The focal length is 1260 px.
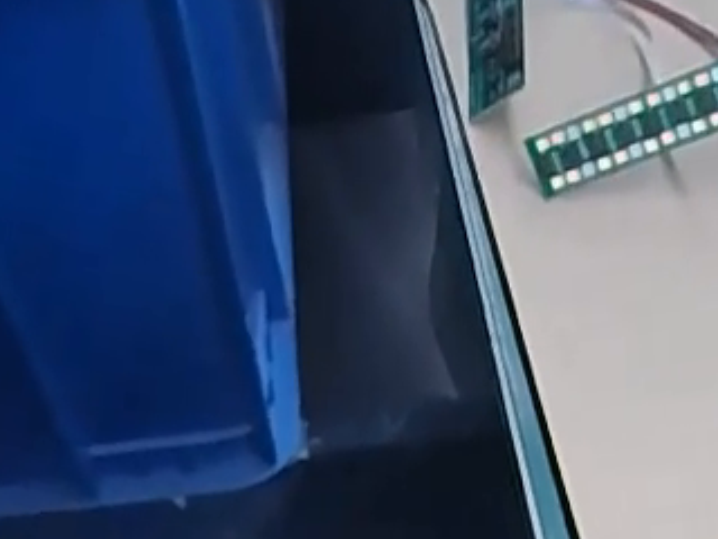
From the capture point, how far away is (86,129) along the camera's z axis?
34.3cm

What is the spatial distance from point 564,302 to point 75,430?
201 mm

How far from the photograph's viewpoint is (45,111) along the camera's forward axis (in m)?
0.34

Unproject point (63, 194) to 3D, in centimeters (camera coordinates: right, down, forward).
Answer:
(-8.2, -2.1, 36.3)

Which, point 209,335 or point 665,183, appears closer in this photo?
point 665,183

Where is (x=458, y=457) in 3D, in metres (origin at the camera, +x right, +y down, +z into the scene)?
(0.040, 0.074, 0.498)

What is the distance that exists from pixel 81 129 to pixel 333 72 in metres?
0.49

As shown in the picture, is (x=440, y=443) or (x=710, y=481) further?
(x=440, y=443)

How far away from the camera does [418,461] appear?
0.50 metres

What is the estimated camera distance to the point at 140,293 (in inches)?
15.82

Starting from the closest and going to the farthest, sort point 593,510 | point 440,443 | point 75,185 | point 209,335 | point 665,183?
point 593,510 → point 665,183 → point 75,185 → point 209,335 → point 440,443

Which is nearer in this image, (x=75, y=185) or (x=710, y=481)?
(x=710, y=481)

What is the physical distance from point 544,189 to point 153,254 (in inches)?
4.94

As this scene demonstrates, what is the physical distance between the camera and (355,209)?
835 mm

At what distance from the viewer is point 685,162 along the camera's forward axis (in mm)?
328

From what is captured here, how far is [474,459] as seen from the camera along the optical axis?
498mm

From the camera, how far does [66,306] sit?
39.9cm

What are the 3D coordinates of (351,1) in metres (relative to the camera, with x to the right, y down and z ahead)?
(-0.004, -0.155, 0.727)

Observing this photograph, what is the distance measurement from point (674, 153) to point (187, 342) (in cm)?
18.1

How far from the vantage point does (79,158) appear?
1.154ft

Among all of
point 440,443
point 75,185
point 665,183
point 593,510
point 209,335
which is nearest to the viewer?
point 593,510

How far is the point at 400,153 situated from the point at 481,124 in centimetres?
51.9

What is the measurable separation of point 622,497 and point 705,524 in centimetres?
1.9
